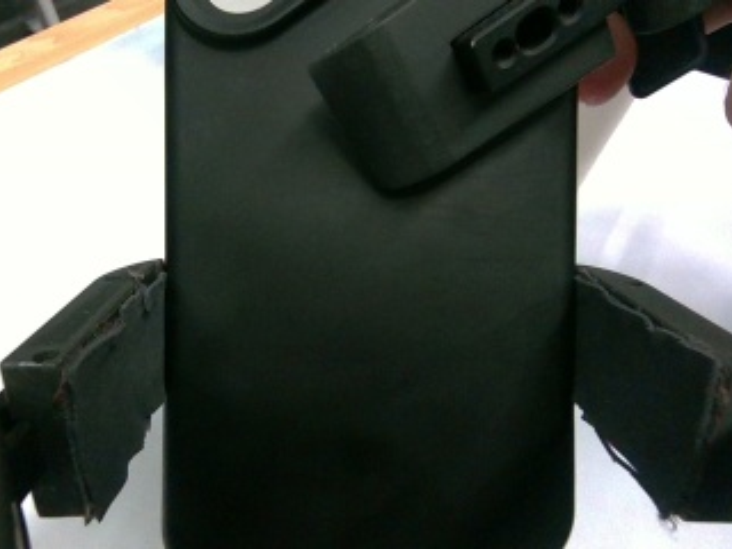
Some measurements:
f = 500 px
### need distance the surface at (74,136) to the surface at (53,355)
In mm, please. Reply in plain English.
Best guess: 292 mm.

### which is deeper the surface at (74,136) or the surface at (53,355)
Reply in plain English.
My answer is the surface at (74,136).

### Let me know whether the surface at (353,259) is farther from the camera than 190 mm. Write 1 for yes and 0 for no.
0

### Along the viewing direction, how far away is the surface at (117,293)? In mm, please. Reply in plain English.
The depth is 73 mm.

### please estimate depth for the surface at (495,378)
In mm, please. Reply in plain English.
The surface at (495,378) sits about 86 mm away.

